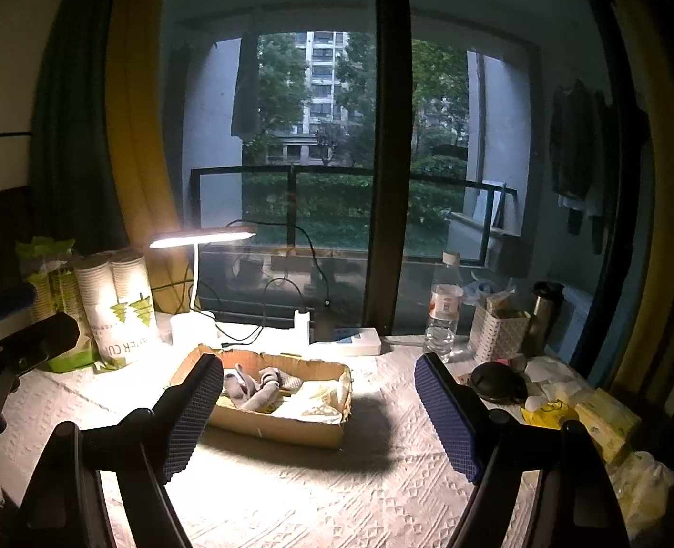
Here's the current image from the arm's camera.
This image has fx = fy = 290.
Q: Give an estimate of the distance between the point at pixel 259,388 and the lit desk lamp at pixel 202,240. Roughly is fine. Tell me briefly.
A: Approximately 0.24 m.
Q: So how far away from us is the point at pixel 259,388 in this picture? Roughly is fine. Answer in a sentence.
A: The point at pixel 259,388 sits about 0.41 m away.
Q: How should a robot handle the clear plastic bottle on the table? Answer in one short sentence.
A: Grip it gently around the middle and keep it upright so the thin plastic isn't crushed.
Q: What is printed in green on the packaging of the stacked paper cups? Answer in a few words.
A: Green tree shapes
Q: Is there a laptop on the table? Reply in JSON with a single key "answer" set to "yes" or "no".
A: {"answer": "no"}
